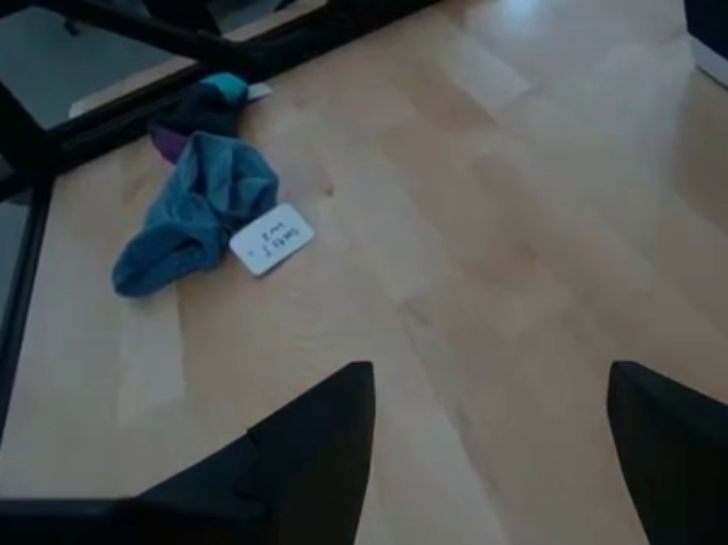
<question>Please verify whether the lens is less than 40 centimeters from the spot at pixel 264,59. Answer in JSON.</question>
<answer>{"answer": false}</answer>
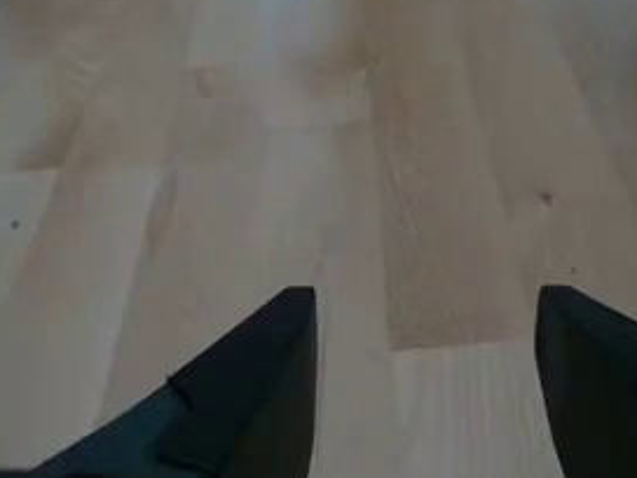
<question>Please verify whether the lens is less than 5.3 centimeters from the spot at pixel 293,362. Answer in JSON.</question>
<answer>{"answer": false}</answer>
